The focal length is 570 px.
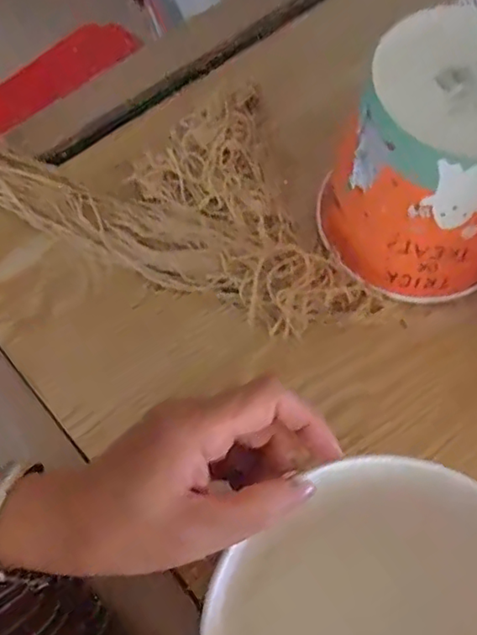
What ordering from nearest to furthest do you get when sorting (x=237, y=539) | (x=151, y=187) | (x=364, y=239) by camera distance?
(x=237, y=539), (x=364, y=239), (x=151, y=187)

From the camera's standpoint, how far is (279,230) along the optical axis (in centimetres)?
46.1

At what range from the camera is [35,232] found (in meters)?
0.490

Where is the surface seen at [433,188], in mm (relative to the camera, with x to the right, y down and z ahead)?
(123, -79, 372)

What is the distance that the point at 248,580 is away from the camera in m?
0.321

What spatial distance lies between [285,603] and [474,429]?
0.198 metres

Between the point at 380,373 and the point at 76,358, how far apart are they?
0.238 metres

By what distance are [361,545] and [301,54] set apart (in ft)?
1.485

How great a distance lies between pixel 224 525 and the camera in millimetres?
237

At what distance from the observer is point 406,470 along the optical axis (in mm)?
266

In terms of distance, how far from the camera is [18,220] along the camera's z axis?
0.497 m

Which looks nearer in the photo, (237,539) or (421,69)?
(237,539)

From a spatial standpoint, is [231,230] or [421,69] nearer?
[421,69]

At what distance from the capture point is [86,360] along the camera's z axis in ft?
1.485

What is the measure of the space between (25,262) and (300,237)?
225 mm

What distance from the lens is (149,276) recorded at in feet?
1.508

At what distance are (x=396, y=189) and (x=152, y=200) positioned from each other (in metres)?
0.193

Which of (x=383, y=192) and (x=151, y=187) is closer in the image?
(x=383, y=192)

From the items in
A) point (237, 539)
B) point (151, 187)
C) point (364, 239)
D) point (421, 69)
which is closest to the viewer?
point (237, 539)

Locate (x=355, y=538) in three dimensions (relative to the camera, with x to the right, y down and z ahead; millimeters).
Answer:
(70, 132, 324)

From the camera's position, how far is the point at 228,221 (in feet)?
1.501

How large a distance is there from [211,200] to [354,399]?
19.1cm

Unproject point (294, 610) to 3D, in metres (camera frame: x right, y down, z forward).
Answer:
(0.033, 0.170, 0.309)
